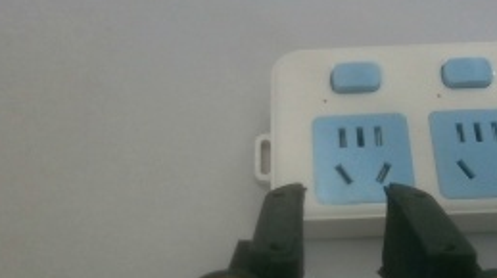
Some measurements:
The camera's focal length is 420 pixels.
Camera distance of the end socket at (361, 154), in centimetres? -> 15
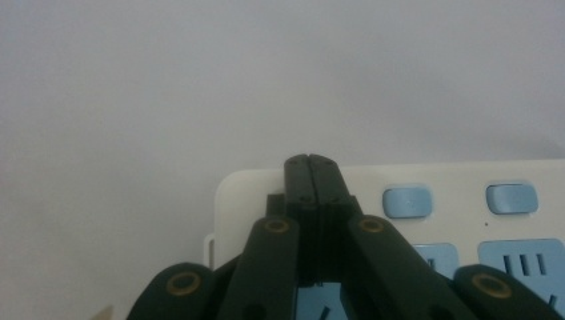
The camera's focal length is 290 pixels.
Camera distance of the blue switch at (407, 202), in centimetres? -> 11
